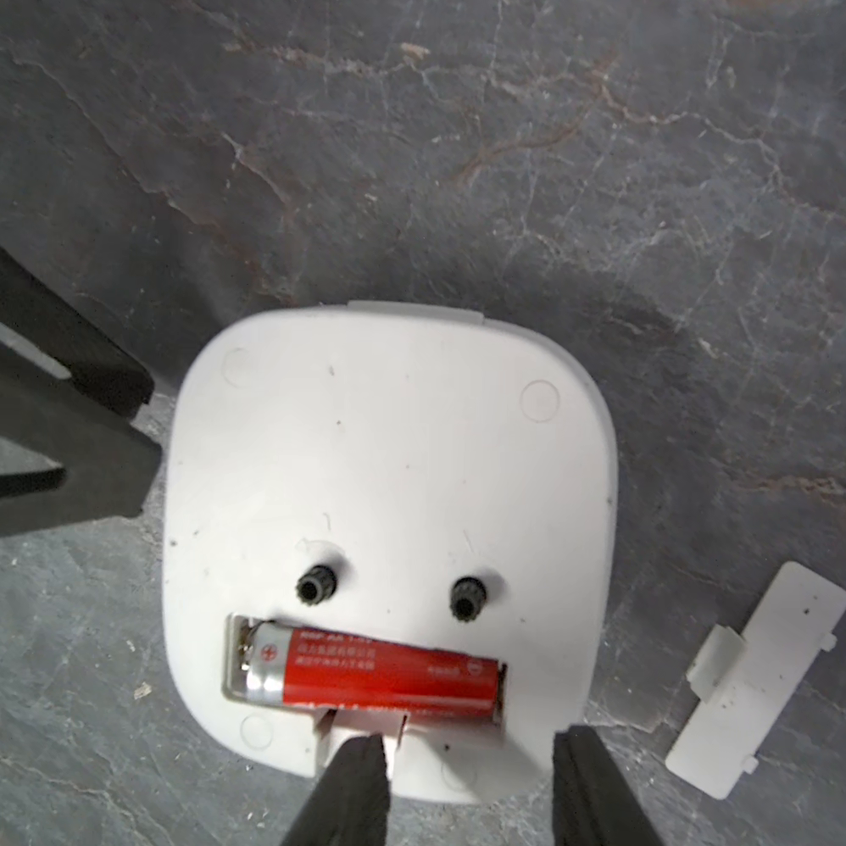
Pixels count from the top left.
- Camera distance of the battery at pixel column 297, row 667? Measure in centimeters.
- 11.5 centimeters
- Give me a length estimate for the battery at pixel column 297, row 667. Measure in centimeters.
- 5.7 centimeters
